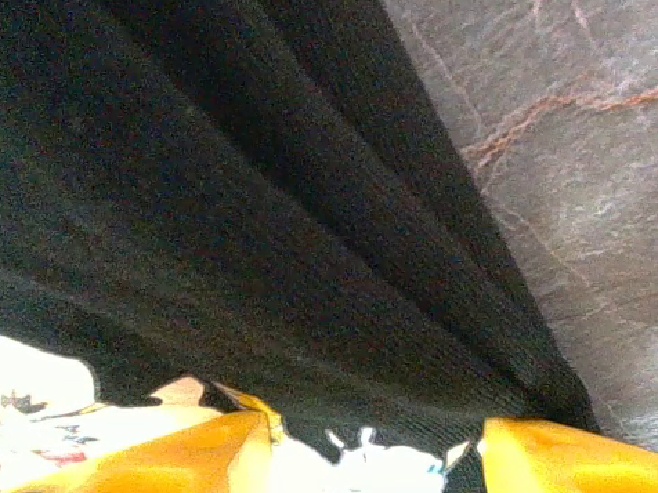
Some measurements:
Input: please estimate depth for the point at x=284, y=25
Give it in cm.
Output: 6.5
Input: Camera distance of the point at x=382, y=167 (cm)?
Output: 7.0
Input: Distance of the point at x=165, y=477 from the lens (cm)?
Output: 7.3
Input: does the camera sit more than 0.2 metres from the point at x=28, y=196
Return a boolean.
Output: False
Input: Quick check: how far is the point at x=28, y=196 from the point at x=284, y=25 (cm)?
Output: 4.3
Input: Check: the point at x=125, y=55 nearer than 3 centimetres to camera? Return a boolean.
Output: False
